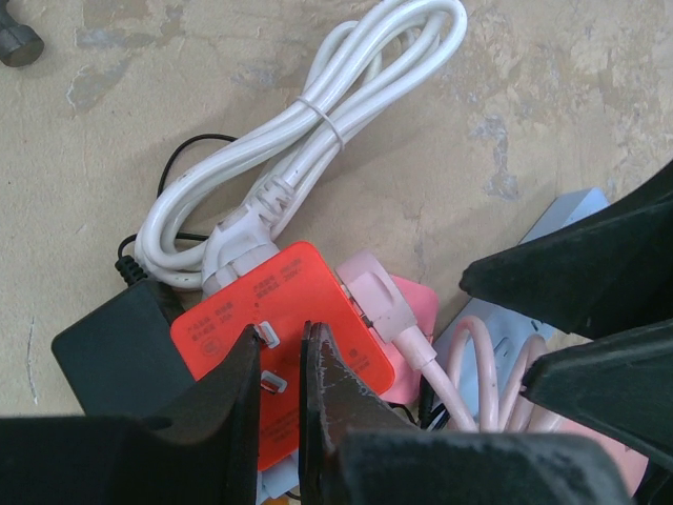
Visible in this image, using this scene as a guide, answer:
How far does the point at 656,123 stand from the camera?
1.268ft

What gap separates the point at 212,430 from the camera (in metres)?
0.07

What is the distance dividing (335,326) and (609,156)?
308 millimetres

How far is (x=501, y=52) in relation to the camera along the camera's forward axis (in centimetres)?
30.8

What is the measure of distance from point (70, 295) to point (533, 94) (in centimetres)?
31.2

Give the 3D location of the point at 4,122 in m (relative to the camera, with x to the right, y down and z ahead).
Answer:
(-0.137, -0.053, 0.178)

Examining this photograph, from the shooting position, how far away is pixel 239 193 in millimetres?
222

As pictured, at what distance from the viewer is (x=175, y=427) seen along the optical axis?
0.233 feet

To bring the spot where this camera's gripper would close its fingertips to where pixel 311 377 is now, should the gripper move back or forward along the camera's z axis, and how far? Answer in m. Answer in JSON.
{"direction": "back", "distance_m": 0.049}

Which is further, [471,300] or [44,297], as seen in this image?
[471,300]

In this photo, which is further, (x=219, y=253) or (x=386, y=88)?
(x=386, y=88)

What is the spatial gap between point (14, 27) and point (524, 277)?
0.734 feet

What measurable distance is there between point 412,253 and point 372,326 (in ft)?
0.36

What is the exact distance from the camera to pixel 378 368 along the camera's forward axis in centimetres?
15.1

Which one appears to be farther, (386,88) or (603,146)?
(603,146)

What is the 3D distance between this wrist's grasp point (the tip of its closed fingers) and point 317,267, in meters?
0.02

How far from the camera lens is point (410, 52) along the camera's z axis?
0.647 ft

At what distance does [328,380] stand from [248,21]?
20.0cm

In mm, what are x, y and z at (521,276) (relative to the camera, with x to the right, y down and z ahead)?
(75, 10, 187)

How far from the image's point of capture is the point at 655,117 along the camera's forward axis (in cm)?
38.6

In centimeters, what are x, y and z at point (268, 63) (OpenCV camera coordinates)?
(-3.5, -9.8, 23.2)

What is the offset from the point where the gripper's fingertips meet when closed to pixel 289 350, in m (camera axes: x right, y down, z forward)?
(-0.001, 0.008, 0.004)

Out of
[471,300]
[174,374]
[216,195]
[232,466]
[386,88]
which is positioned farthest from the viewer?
[471,300]

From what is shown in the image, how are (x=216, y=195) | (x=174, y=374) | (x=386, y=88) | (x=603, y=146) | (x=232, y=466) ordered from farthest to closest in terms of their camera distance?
(x=603, y=146) > (x=216, y=195) > (x=386, y=88) > (x=174, y=374) > (x=232, y=466)

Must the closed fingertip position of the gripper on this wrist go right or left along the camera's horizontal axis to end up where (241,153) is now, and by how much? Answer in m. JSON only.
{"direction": "left", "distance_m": 0.023}

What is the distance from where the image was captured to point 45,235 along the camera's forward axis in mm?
183

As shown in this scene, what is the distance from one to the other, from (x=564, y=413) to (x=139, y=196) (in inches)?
7.22
